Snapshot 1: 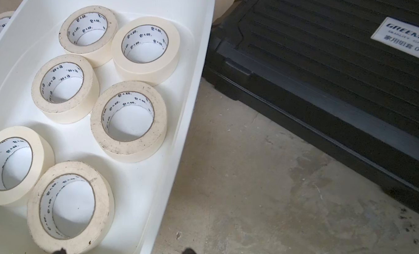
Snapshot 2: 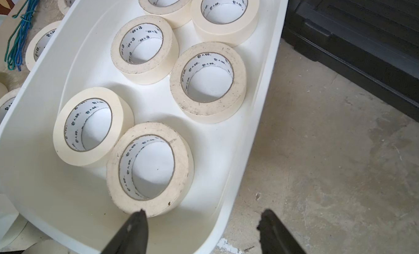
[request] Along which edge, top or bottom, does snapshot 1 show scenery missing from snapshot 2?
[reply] Top.
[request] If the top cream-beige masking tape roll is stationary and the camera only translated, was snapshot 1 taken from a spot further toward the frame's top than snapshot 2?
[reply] Yes.
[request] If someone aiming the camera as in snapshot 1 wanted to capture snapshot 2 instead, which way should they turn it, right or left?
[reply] Left.
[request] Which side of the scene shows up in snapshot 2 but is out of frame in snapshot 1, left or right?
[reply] Left.
